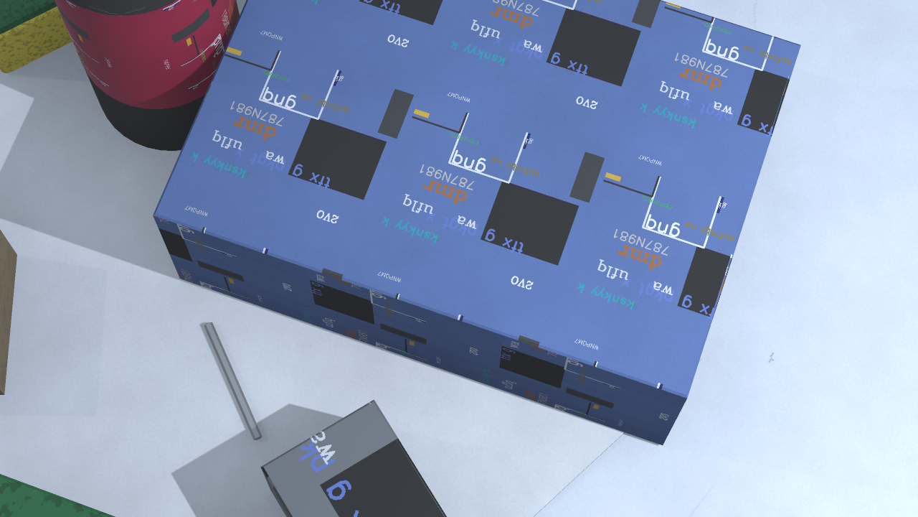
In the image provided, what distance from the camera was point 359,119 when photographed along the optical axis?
62.5 centimetres

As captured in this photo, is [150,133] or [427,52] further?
[150,133]

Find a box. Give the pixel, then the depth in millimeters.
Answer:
(486, 185), 618 millimeters

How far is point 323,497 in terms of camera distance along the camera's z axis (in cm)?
61.4

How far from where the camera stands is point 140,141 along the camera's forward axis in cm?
69.3

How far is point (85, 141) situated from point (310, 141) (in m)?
0.119

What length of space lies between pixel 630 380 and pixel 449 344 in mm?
70

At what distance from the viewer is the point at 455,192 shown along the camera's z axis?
61.7 cm

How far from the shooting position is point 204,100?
0.627 meters

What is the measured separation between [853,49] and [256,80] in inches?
9.50

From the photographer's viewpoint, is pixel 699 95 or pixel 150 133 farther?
pixel 150 133

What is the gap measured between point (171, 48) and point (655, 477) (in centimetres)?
22.9

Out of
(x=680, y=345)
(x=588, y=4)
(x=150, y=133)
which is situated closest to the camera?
(x=680, y=345)

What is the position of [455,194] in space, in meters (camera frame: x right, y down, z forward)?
(-0.001, -0.022, 0.617)

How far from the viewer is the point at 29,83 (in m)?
0.705

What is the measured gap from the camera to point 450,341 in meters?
0.631

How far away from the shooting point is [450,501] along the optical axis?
0.654m

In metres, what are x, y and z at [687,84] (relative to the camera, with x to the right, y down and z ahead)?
(0.079, -0.060, 0.631)
